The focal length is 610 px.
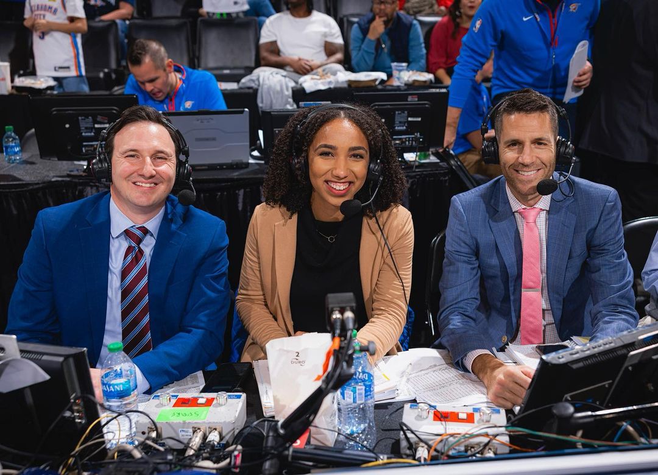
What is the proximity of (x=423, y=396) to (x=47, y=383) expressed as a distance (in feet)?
3.00

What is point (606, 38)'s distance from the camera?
11.9 feet

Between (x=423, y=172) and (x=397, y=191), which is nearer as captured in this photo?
(x=397, y=191)

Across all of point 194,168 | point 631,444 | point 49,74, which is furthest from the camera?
point 49,74

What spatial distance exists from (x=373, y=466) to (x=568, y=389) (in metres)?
0.41

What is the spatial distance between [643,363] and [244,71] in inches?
205

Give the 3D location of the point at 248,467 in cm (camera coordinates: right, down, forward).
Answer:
(-17, 47, 126)

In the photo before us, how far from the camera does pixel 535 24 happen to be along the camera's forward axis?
140 inches

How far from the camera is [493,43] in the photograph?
3707 millimetres

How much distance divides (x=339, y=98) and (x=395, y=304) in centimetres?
233

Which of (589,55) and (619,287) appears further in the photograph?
(589,55)

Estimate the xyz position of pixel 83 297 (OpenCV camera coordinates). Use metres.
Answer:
(-0.77, 0.19, 1.93)

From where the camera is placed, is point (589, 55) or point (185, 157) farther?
point (589, 55)

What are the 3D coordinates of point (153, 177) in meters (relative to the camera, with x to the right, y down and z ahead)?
(-0.55, -0.19, 1.93)

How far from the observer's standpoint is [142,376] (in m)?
1.68

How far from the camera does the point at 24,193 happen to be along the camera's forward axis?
319cm

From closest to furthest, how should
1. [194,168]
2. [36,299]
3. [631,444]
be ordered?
1. [631,444]
2. [36,299]
3. [194,168]

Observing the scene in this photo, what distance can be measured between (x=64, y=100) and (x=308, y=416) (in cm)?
275

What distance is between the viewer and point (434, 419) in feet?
4.53

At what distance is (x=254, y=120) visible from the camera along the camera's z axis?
4457 mm

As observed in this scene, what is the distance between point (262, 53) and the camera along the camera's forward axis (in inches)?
227

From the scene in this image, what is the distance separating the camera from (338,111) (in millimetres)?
2125

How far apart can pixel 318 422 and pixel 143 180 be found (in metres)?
1.00
